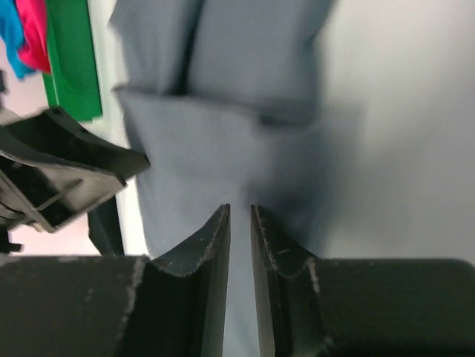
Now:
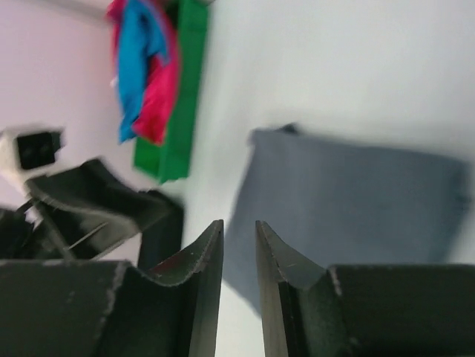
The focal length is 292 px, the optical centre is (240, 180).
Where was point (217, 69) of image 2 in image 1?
out of view
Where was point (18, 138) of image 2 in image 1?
out of view
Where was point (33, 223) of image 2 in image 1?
out of view
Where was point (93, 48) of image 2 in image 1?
out of view
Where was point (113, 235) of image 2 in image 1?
moved
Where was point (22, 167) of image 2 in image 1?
out of view
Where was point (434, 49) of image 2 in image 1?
out of view
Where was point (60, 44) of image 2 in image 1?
out of view
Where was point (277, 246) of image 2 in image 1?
on the gripper
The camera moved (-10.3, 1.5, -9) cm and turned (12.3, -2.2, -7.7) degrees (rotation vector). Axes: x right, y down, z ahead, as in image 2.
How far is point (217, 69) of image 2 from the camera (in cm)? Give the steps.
In image 1: out of view, so can't triangulate
Depth by eye ≈ 50.2 cm
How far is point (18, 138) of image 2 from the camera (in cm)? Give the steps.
In image 1: out of view, so can't triangulate
Depth by eye ≈ 29.7 cm
